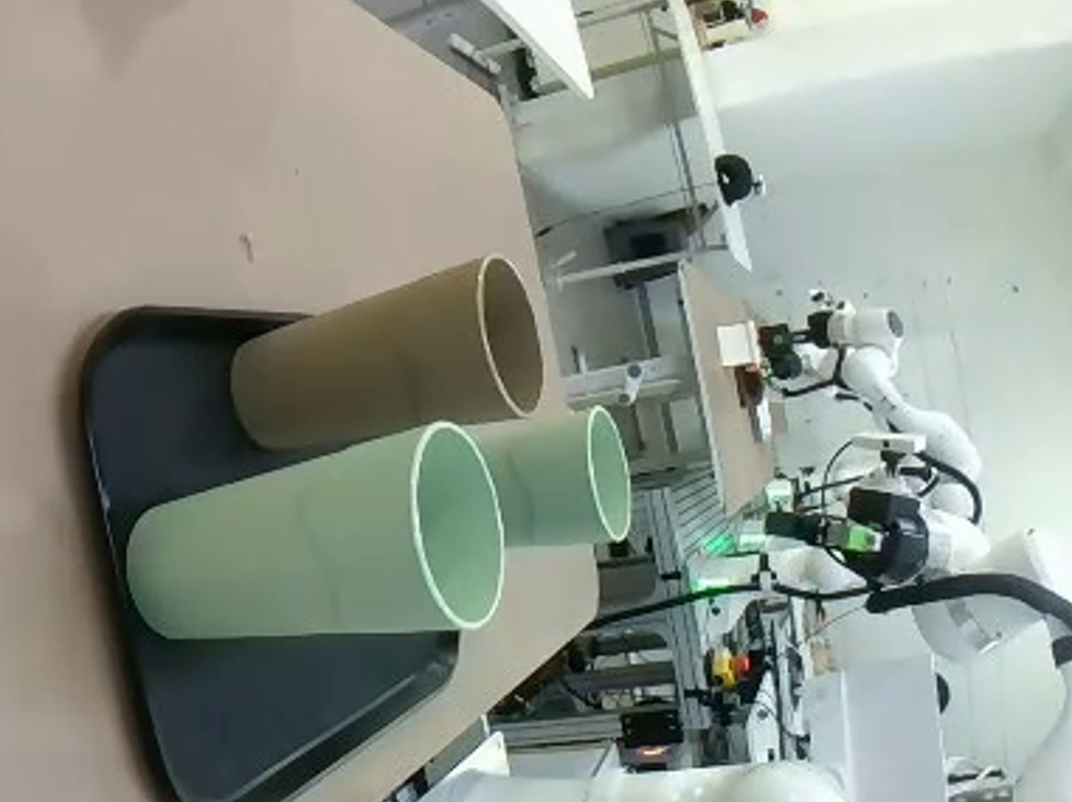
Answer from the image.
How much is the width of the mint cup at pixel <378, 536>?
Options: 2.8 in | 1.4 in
2.8 in
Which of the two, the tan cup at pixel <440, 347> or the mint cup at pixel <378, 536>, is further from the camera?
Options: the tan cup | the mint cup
the tan cup
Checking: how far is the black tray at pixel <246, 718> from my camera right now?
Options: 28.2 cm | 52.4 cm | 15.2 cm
52.4 cm
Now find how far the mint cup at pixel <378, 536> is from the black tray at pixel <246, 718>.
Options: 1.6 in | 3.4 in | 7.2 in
7.2 in
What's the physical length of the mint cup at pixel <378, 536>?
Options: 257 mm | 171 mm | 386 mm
171 mm
